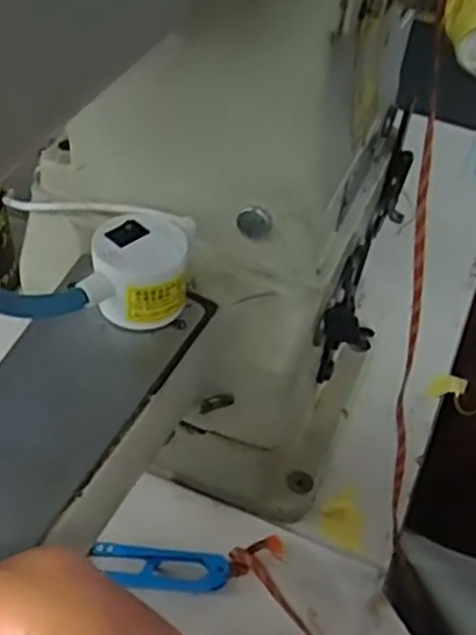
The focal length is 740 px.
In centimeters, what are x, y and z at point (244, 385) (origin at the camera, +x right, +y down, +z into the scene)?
(0.3, 3.2, 34.6)

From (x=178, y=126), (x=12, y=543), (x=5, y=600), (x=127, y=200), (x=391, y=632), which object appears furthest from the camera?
(x=391, y=632)

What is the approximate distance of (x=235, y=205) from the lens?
12.38 inches

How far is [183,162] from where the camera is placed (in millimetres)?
311

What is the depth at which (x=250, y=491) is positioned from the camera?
41.4cm

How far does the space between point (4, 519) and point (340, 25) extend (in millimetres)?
194

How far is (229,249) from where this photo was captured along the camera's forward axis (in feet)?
1.079

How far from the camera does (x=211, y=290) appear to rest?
327mm

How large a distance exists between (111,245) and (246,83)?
77 millimetres

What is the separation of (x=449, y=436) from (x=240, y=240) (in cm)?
29.4

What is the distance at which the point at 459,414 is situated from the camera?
1.739 ft

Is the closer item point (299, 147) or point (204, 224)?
point (299, 147)

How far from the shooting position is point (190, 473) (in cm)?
42.2

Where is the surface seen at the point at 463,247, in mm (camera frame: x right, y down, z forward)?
(182, -56, 602)

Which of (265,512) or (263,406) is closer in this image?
(263,406)

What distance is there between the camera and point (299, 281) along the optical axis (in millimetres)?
325

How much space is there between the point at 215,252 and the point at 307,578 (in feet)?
0.565

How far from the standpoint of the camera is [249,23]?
0.849ft

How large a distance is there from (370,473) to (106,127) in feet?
0.826

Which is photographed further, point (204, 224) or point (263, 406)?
point (263, 406)

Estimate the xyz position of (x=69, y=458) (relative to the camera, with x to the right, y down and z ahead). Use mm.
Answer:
(-58, 48, 254)

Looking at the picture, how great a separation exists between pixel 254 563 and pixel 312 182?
18.8cm

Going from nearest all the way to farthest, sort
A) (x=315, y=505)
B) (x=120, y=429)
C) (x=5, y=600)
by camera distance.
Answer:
(x=5, y=600), (x=120, y=429), (x=315, y=505)
